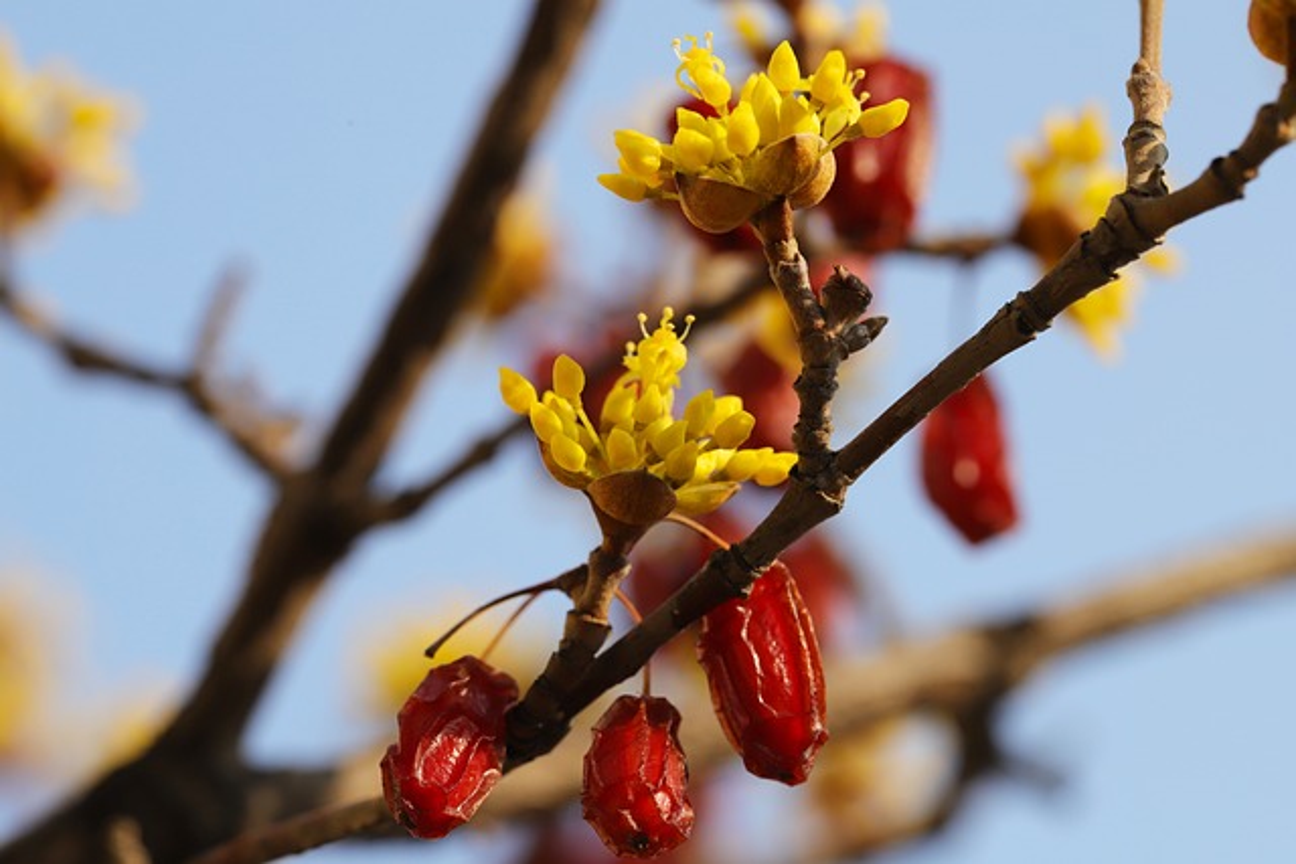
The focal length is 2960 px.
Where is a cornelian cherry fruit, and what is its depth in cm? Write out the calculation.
Location: (448, 747)
Edges: (414, 834), (482, 662)
Size in pixels = √((482 - 414)² + (834 - 662)²) = 185 px
Actual size ≈ 1.2 cm
Depth = focal length · actual size / size in pixels = 2960 · 1.2 / 185 = 19.2 cm
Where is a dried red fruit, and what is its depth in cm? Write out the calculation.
Location: (768, 678)
Edges: (756, 581), (784, 782)
Size in pixels = √((784 - 756)² + (782 - 581)²) = 203 px
Actual size ≈ 1.4 cm
Depth = focal length · actual size / size in pixels = 2960 · 1.4 / 203 = 20.4 cm
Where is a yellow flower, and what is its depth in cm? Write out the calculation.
Location: (750, 136)
Edges: (600, 181), (904, 100)
Size in pixels = √((904 - 600)² + (181 - 100)²) = 315 px
Actual size ≈ 2.0 cm
Depth = focal length · actual size / size in pixels = 2960 · 2.0 / 315 = 18.8 cm
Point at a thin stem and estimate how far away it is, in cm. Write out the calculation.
Location: (491, 606)
Edges: (424, 652), (555, 579)
Size in pixels = √((555 - 424)² + (652 - 579)²) = 150 px
Actual size ≈ 1.0 cm
Depth = focal length · actual size / size in pixels = 2960 · 1.0 / 150 = 19.7 cm
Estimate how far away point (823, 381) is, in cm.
18.4
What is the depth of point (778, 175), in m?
0.190
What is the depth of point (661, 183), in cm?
19.3
